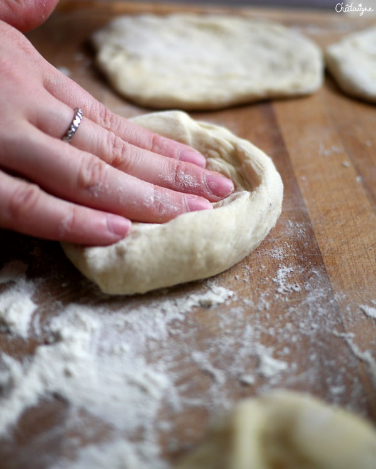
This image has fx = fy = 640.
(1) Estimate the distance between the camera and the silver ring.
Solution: 12.0 in
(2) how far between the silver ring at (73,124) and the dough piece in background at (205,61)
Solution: 7.3 in
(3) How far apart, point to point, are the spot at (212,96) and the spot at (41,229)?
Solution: 6.9 in
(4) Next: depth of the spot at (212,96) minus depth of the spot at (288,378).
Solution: 5.4 in
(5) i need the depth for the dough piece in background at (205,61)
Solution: 18.2 in
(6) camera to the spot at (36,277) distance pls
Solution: 12.2 in
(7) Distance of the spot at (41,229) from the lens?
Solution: 11.4 in
